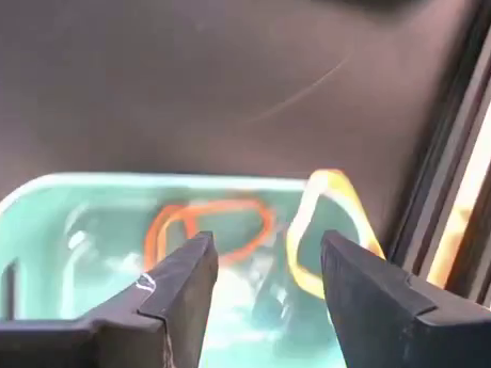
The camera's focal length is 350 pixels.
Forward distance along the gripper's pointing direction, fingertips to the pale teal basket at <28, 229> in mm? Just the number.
66
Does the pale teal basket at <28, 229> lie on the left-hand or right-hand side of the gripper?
left
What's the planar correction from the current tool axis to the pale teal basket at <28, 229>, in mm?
left 122 / down 26
